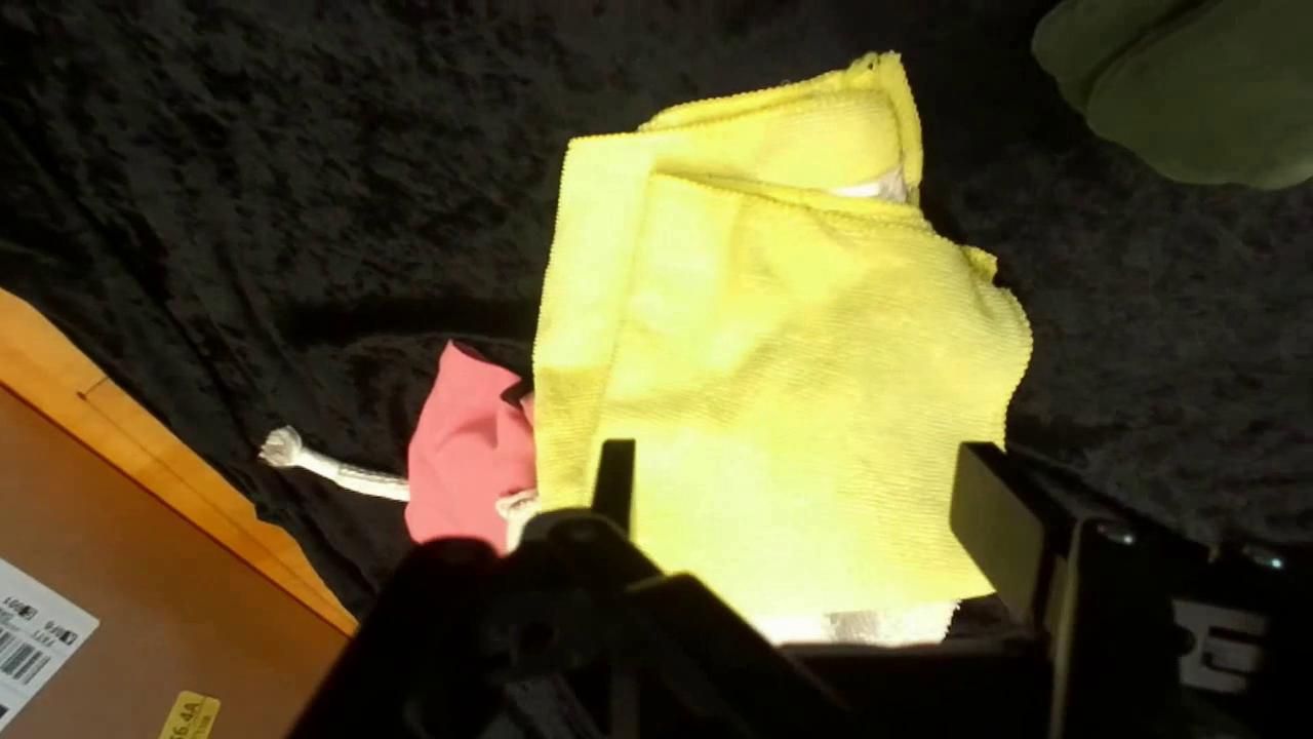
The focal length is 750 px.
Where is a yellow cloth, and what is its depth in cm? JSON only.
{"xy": [780, 339], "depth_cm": 26.9}
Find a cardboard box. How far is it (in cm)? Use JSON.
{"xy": [153, 576], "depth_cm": 47.8}
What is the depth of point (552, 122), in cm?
29.3
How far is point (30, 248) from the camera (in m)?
0.39
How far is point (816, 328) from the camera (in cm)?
26.7
